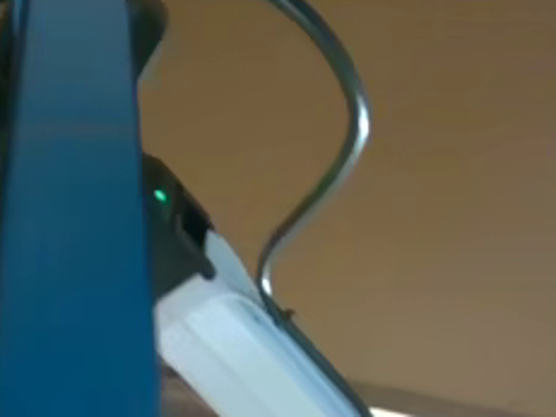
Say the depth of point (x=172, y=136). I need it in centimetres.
90.6

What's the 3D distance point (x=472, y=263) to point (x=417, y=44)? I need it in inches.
10.4

